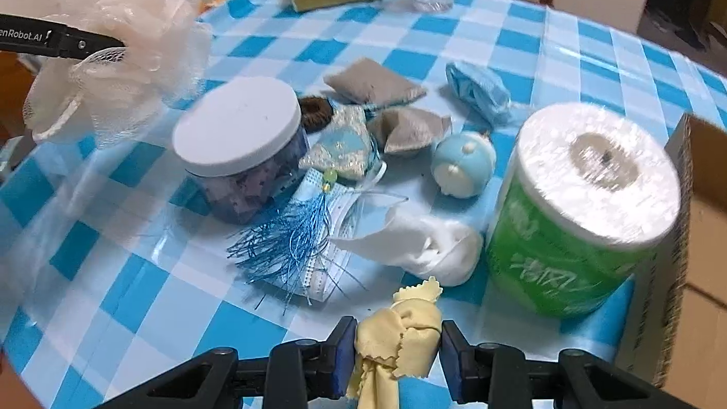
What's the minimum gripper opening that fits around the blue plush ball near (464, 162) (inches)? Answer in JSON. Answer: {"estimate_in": 2}
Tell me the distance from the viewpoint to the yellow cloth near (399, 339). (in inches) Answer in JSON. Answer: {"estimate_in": 5}
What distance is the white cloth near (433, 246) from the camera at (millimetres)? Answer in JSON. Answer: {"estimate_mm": 226}
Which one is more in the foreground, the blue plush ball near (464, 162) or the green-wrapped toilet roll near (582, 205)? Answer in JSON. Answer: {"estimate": "green-wrapped toilet roll"}
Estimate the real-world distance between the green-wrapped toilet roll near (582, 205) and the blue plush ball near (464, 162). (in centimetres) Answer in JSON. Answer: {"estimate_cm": 11}
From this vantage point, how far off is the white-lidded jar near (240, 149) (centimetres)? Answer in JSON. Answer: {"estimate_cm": 22}
